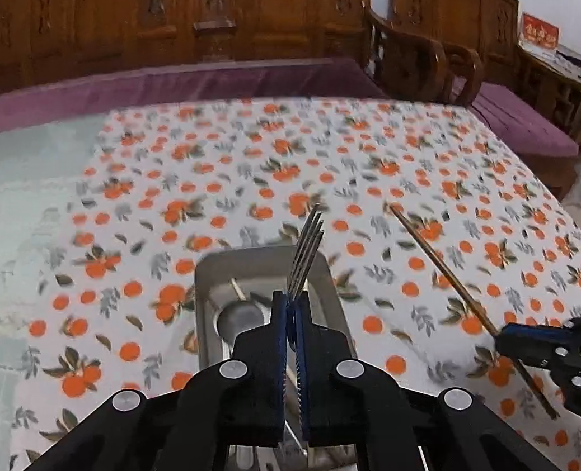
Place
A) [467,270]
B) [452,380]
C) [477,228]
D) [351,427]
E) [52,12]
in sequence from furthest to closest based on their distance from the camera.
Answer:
[52,12]
[477,228]
[467,270]
[452,380]
[351,427]

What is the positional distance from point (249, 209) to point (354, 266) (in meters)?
0.152

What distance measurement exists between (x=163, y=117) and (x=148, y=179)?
0.198 metres

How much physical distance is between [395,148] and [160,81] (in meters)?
0.823

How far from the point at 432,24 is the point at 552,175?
79.6 centimetres

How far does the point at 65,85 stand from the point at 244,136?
95.9cm

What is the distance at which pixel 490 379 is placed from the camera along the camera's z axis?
29.0 cm

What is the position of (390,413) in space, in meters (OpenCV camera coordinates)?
(0.022, 0.040, 0.066)

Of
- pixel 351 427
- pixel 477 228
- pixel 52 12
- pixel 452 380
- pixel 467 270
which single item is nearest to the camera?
pixel 351 427

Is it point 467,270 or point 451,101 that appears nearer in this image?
point 467,270

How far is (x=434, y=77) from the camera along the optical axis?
76.0 cm

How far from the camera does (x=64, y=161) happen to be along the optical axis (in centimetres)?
49.2

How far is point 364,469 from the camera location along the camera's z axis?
57 millimetres

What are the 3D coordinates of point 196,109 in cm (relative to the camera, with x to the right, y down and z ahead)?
(-18.5, -24.6, 62.7)

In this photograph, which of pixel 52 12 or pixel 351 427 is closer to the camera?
pixel 351 427

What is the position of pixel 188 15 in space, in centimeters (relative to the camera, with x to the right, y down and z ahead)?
(-37.5, -80.0, 103.4)

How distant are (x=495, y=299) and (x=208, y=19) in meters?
1.240

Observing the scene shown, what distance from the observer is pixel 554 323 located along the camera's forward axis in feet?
1.098

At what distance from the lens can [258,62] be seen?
3.720ft

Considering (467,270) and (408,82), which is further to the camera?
(408,82)

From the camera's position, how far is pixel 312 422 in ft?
0.229

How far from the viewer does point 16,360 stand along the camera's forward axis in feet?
0.857

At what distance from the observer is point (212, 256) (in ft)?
1.041
